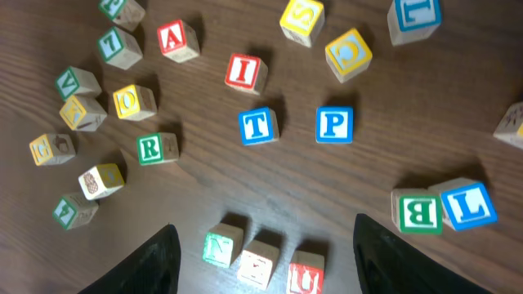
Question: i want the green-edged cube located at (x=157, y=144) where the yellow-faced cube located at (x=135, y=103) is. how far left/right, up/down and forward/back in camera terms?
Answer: 1.0 inches left; 1.7 inches up; 0.3 inches forward

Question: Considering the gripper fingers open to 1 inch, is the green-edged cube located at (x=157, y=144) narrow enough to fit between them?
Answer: No

